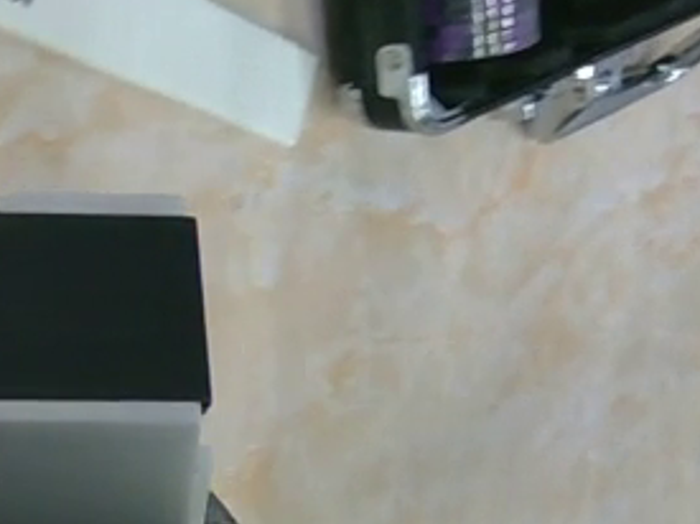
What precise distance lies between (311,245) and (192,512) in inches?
9.87

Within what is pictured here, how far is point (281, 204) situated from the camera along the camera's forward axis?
33.4cm

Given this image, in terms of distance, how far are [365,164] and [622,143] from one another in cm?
16.1

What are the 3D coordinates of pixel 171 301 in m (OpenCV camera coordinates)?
(-0.016, 0.003, 0.097)

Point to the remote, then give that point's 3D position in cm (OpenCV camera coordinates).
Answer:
(90, 474), at (-2.2, 1.8, 9.2)

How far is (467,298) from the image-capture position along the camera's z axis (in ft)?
1.373

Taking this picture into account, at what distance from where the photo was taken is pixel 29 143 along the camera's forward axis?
261 mm

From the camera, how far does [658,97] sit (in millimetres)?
500

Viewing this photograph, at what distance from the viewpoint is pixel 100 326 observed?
9.4 centimetres

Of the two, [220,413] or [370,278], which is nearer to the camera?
[220,413]

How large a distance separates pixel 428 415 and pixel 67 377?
13.08 inches

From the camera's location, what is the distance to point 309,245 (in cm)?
34.7

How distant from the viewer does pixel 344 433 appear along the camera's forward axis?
0.377 meters

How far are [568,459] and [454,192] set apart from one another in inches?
6.24

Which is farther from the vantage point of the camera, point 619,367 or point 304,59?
point 619,367

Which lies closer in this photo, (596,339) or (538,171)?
(538,171)

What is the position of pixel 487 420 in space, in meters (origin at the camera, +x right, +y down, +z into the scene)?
(0.051, 0.062, 0.444)

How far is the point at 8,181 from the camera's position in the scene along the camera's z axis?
258mm
